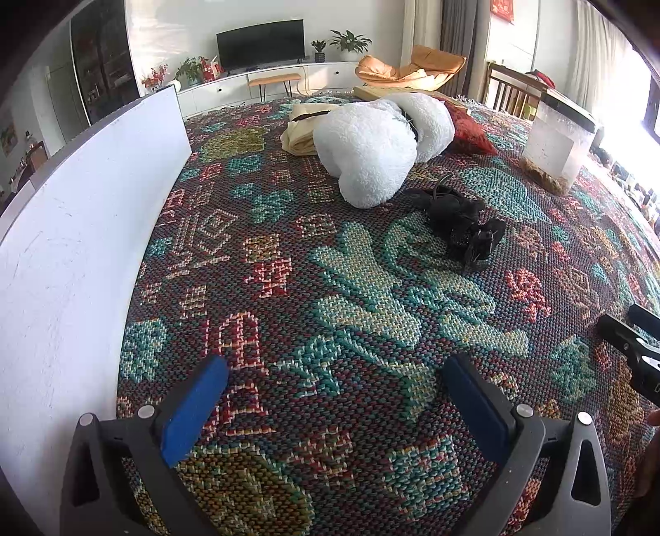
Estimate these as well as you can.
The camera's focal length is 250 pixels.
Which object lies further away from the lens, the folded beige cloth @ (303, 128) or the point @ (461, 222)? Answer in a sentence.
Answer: In terms of distance to the camera, between the folded beige cloth @ (303, 128) and the point @ (461, 222) the larger belongs to the folded beige cloth.
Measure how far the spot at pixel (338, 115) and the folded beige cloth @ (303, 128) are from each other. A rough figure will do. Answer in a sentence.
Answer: The distance of the spot at pixel (338, 115) from the folded beige cloth @ (303, 128) is about 0.09 m.
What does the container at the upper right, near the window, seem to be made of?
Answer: Clear plastic or glass
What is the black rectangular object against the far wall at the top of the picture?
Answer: It is a flat-screen television.
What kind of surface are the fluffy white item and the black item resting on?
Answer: A dark, multicoloured patterned woven fabric
